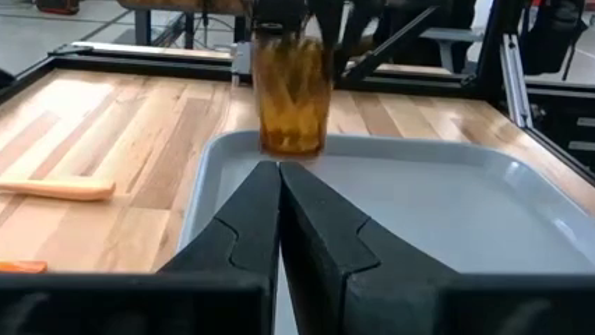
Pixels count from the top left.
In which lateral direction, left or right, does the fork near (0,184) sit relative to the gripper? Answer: The fork near (0,184)? left.
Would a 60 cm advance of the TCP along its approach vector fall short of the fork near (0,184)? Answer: No
